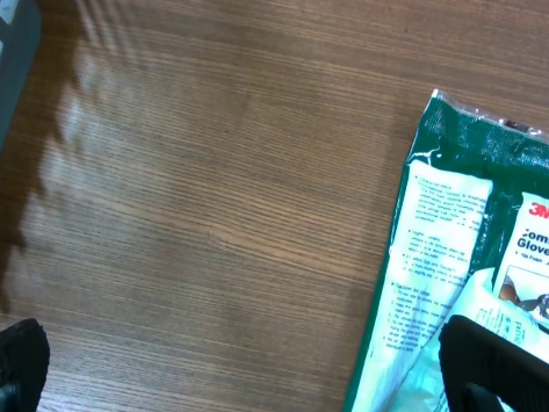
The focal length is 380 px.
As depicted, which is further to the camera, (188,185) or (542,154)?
(542,154)

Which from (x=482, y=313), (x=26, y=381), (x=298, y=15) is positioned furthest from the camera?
(x=298, y=15)

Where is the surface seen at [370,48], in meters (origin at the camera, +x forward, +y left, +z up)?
(0.258, -0.064, 0.106)

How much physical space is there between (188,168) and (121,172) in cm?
4.3

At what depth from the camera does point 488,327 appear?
8.81 inches

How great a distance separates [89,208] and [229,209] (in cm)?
8.9

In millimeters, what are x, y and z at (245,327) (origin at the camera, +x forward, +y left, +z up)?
(235, 19, -76)

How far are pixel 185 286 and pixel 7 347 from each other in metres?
0.16

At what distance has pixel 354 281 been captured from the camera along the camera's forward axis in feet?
0.80

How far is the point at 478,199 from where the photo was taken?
0.24 metres

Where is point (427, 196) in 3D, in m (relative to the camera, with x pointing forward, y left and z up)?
(0.240, -0.094, 0.006)

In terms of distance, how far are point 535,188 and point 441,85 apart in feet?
0.29

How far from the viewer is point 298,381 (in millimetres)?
236

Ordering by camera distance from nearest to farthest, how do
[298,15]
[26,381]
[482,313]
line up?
[26,381]
[482,313]
[298,15]

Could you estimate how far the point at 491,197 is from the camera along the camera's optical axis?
24.4cm

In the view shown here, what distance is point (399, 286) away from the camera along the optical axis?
23.1cm

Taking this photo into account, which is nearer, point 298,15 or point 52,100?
point 52,100

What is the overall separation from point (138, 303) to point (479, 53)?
11.05 inches

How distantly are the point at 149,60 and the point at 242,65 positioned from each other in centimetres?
6.1

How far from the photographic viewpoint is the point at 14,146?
22.8 centimetres

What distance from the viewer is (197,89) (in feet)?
0.80

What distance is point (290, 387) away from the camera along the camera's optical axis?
23.5 cm

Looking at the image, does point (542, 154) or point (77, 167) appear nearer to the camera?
point (77, 167)
